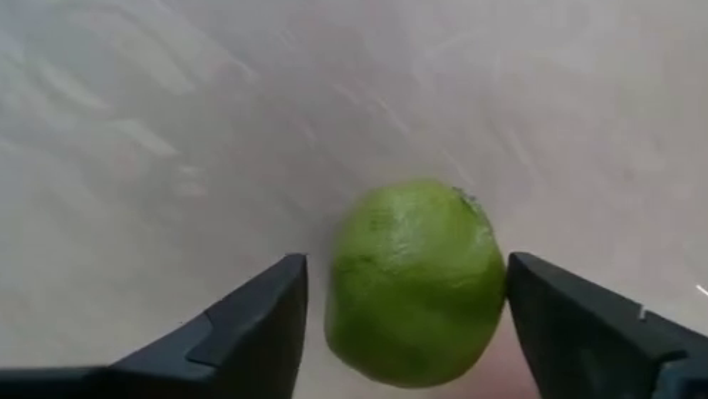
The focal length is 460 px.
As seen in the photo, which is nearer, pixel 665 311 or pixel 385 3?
pixel 385 3

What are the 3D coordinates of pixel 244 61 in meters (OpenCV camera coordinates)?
(-0.030, -0.038, 0.129)

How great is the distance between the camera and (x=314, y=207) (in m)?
0.139

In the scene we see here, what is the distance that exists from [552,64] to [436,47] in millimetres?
36

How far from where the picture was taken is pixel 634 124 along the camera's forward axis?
0.466 ft

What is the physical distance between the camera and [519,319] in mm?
98

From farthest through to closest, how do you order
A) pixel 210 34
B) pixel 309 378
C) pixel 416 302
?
pixel 309 378, pixel 210 34, pixel 416 302

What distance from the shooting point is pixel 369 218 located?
0.364 feet

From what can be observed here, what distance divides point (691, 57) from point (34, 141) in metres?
0.196

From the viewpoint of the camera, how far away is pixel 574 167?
0.470ft

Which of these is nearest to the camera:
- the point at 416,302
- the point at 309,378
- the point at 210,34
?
the point at 416,302

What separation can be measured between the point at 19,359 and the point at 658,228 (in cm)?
20.5

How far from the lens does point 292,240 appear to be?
5.52 inches

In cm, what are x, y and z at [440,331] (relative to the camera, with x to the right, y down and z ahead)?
(2.0, 3.0, 10.5)

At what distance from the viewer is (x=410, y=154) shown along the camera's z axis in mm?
138

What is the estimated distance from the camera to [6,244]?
0.133m

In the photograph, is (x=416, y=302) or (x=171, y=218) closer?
(x=416, y=302)

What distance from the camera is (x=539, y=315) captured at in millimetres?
88

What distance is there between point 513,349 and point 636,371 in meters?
0.098

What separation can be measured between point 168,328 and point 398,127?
92mm

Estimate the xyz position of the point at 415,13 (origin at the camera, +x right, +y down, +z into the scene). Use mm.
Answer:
(18, -53, 130)

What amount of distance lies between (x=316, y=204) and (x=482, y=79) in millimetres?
62
